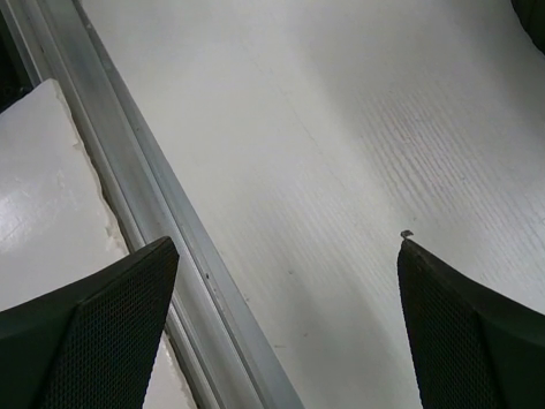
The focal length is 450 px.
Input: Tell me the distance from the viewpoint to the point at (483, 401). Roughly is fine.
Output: about 3in
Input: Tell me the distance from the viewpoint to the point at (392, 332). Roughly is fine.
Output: about 10in
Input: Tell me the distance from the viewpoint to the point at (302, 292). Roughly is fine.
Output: about 11in
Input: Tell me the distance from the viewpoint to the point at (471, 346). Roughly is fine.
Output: about 3in
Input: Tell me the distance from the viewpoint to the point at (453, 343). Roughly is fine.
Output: about 4in
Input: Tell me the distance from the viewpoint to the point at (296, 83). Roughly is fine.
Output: about 11in
